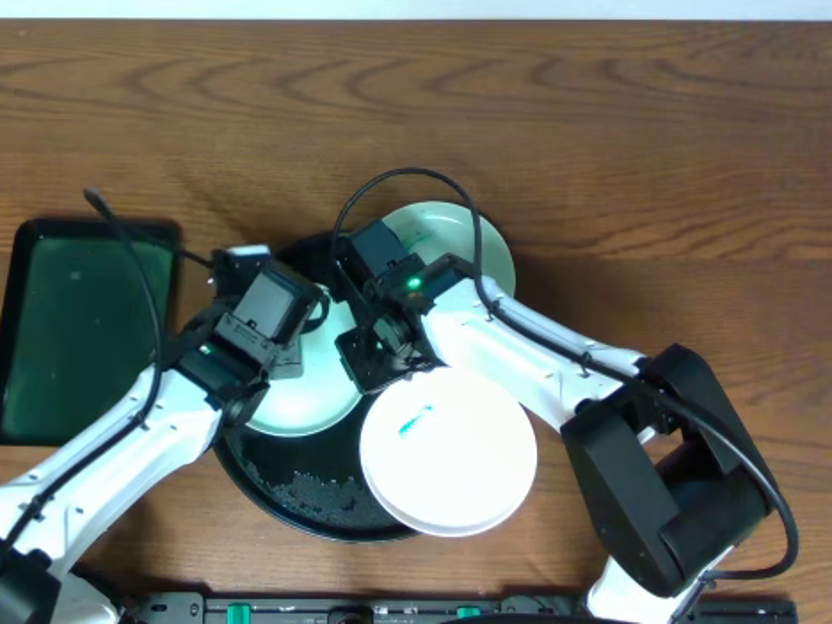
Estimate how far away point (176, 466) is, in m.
0.574
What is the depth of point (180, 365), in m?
0.592
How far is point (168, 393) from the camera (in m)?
0.567
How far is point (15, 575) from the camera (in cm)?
42.4
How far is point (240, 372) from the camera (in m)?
0.611
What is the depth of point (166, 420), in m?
0.547
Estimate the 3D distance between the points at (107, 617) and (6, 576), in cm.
26.9
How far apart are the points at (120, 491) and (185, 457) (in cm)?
8.0
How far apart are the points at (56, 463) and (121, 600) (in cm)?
26.5
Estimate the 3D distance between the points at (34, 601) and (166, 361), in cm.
21.0
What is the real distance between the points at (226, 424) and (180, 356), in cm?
6.3
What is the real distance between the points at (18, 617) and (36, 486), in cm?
8.2
